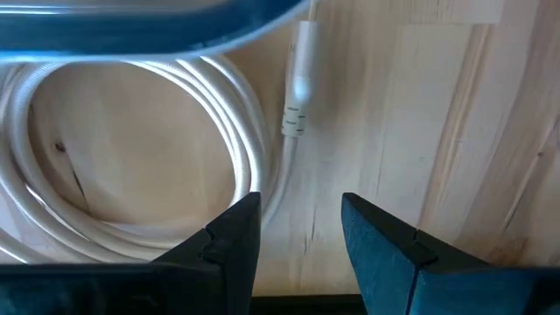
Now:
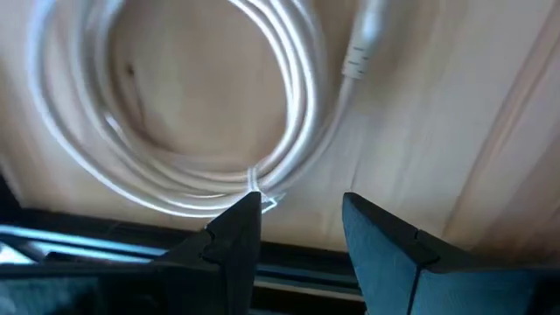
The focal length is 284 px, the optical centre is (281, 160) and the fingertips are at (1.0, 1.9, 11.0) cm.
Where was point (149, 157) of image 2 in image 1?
[83, 229]
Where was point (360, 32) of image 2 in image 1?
[292, 94]
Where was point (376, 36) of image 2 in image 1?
[308, 95]
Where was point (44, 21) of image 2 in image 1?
out of view
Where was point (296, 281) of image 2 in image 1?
out of view
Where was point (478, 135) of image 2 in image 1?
[424, 167]
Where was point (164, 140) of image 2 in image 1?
[109, 213]
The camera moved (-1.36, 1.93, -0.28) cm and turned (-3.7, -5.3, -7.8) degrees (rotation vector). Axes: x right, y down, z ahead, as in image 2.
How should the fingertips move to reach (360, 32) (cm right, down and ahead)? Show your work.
Match in image 1: (292, 94)
Lens distortion: small
Without the rotation = (292, 94) rotated by (3.7, 5.3, 7.8) degrees = (329, 78)
Parallax in y = 78 - 32 = 46 px
Pixels from centre = 78 - 160 = -82 px
Depth = (focal length · move down - pixels from centre · move ahead) / parallax = (284 · 1.93 - (-82) · (-0.28)) / 46 = (548.12 - 22.96) / 46 = 525.16 / 46 = 11.4 cm
Right of the camera = (x - centre x) · depth / focal length = (360 - 281) · 11.4 / 284 = 3.2 cm
Down from the camera = (y - centre y) · depth / focal length = (32 - 160) · 11.4 / 284 = -5.1 cm
Offset = (right, down, depth) - fingertips = (3.2, -5.1, 11.4) - (1.0, 1.9, 11.0) = (2.2, -7.0, 0.4) cm
Would the fingertips close on that exact spot? no
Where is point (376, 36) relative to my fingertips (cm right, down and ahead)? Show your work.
Match in image 1: (308, 95)
Lens distortion: small
Without the rotation = (308, 95) rotated by (3.7, 5.3, 7.8) degrees = (346, 81)
Parallax in y = 81 - 36 = 45 px
Pixels from centre = 81 - 160 = -79 px
Depth = (focal length · move down - pixels from centre · move ahead) / parallax = (284 · 1.93 - (-79) · (-0.28)) / 45 = (548.12 - 22.12) / 45 = 526 / 45 = 11.7 cm
Right of the camera = (x - centre x) · depth / focal length = (376 - 281) · 11.7 / 284 = 3.9 cm
Down from the camera = (y - centre y) · depth / focal length = (36 - 160) · 11.7 / 284 = -5.1 cm
Offset = (right, down, depth) - fingertips = (3.9, -5.1, 11.7) - (1.0, 1.9, 11.0) = (2.9, -7.0, 0.7) cm
Would the fingertips close on that exact spot? no
